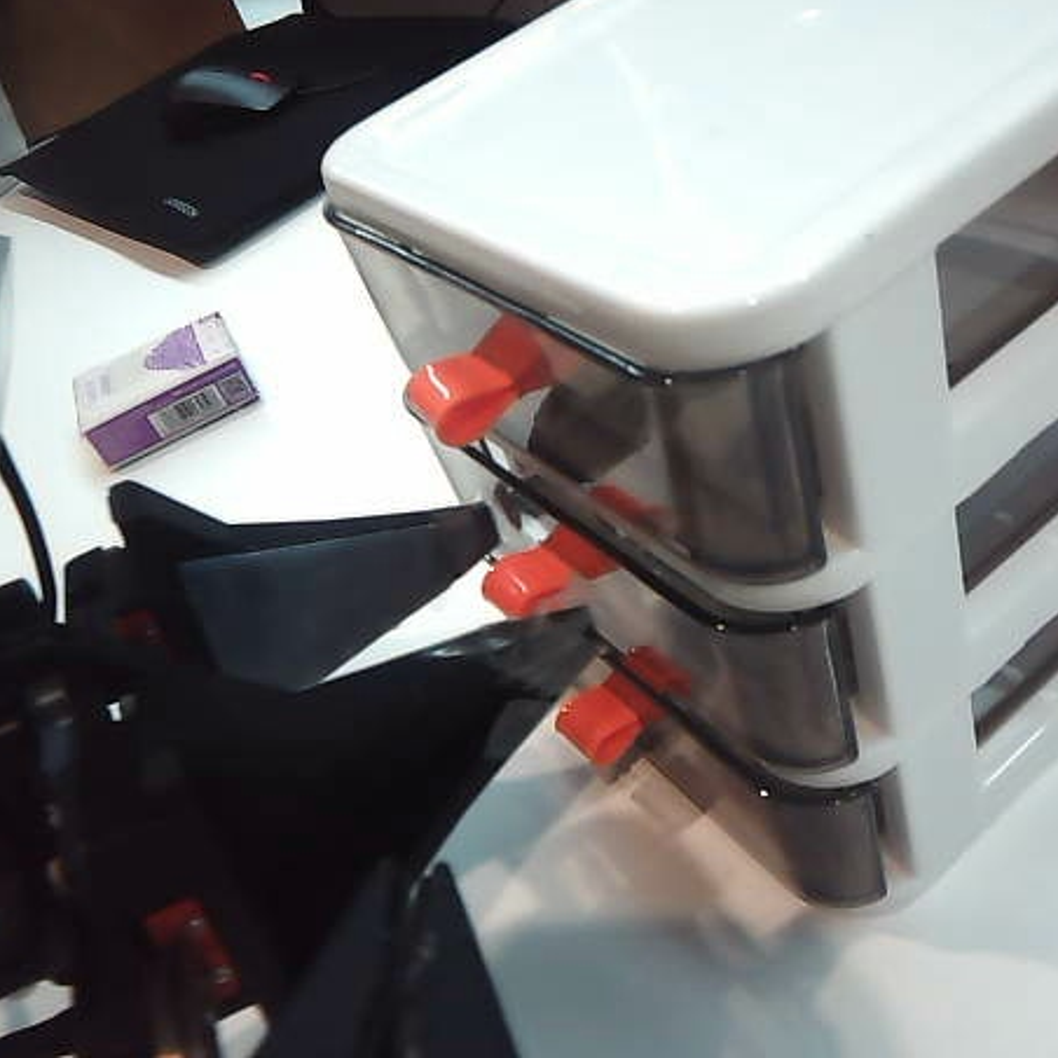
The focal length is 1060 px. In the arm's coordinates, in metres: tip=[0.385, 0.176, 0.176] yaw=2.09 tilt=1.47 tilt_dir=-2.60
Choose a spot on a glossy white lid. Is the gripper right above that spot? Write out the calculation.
Glossy white lid: at (686, 167)
Where the gripper would land: below the image
Offset right in the image ≈ 0.039 m
Offset up in the image ≈ 0.117 m
Image right, in the arm's axes = (cos(yaw), sin(yaw)) = (cos(2.09), sin(2.09)) = (-0.496, 0.868)
Image up, in the arm's axes = (-sin(yaw), cos(yaw)) = (-0.868, -0.496)
Move = offset right × image right + offset up × image up = 0.039 × (-0.496, 0.868) + 0.117 × (-0.868, -0.496) = (-0.121, -0.024) m
Goal = tip + move = (0.385, 0.176) + (-0.121, -0.024) = (0.264, 0.152) m
Length of the move = √((-0.121)² + (-0.024)²) = 0.123 m
Lined up (within 0.02 m)? 0.123 ≥ 0.02, so no
